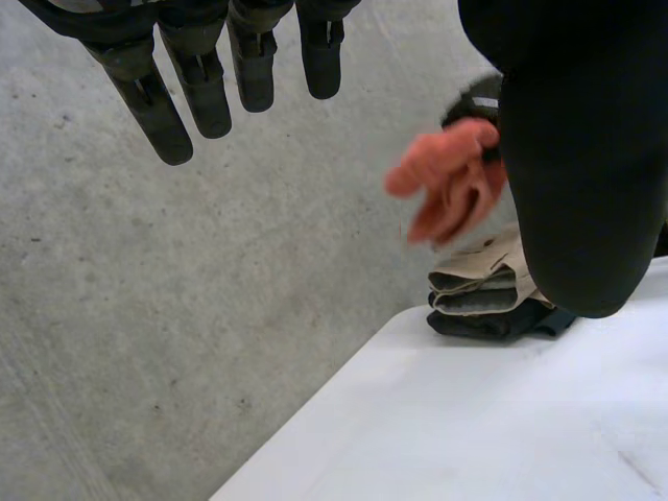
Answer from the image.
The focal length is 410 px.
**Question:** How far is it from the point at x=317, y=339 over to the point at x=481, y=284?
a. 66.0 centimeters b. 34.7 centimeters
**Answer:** b.

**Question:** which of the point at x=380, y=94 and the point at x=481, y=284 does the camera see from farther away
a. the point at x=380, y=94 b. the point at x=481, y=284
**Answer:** a.

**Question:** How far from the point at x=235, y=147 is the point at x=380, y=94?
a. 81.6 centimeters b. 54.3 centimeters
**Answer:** b.

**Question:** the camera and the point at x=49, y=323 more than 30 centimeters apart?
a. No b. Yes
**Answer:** b.

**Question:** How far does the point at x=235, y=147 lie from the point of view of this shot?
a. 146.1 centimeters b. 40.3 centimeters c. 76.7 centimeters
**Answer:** c.

